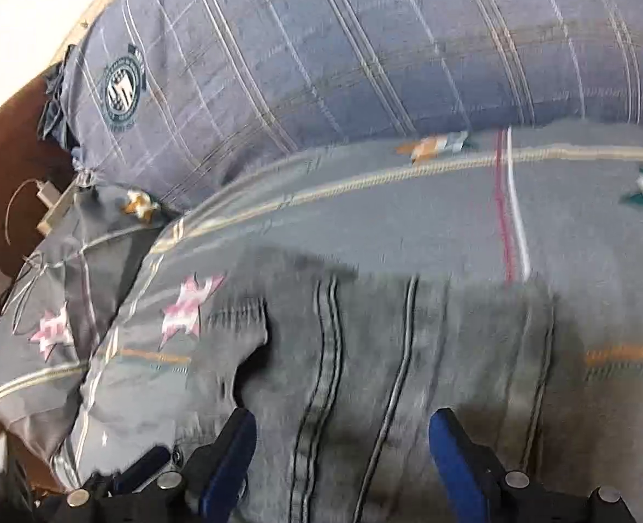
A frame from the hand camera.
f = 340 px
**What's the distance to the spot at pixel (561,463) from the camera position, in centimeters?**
11.2 centimeters.

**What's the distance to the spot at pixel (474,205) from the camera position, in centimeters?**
25.3 centimeters.

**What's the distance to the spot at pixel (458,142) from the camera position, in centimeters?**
34.9 centimeters.

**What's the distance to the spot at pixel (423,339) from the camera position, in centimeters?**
17.4 centimeters.

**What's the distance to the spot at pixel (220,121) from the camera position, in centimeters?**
46.1 centimeters.

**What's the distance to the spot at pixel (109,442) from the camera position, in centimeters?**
27.9 centimeters.

